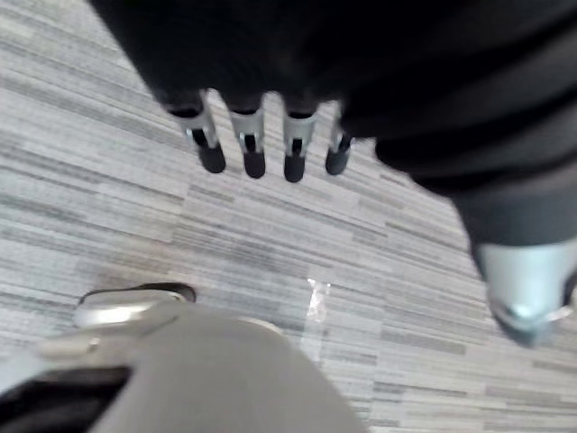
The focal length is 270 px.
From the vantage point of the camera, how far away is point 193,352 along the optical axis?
0.519 feet

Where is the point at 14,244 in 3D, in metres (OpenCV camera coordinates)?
(-0.487, 0.032, 0.469)

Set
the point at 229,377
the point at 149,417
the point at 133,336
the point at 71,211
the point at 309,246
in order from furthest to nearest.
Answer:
the point at 309,246 > the point at 71,211 > the point at 133,336 > the point at 229,377 > the point at 149,417

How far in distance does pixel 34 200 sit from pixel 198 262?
300mm

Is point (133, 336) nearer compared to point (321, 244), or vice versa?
point (133, 336)

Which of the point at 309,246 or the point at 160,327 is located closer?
the point at 160,327

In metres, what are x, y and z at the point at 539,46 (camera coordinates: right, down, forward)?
(0.055, -0.040, 0.061)

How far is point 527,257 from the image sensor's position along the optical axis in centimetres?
12.0

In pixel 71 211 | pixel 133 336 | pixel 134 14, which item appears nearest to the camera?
pixel 134 14

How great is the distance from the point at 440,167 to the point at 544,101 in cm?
3.0

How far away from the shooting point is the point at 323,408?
5.67 inches

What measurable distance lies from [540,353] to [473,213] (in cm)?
120.1

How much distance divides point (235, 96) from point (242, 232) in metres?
0.51

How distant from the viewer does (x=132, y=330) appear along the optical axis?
188 mm

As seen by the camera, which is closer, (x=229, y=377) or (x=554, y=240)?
(x=554, y=240)

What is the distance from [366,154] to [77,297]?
71.3 cm

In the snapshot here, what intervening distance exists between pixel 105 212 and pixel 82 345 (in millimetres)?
429

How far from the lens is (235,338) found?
183 millimetres

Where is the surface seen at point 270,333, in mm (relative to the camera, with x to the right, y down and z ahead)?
(-22, 89, 227)

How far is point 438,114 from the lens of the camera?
2.99 inches

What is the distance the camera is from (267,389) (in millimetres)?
134

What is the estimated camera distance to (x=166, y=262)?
0.55 m

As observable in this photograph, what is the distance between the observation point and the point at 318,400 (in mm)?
148
